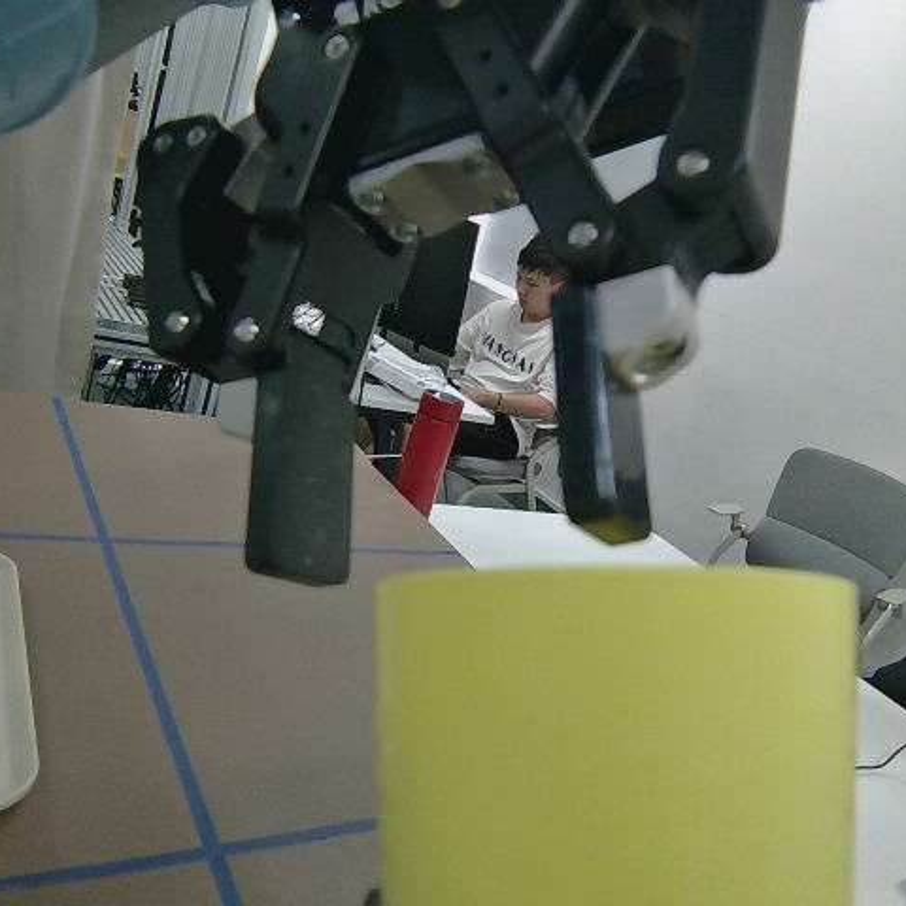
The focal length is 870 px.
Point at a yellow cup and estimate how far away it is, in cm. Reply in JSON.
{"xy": [621, 737], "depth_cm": 10.3}
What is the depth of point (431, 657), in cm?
11.4
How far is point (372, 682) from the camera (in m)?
0.74
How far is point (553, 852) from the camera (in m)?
0.10
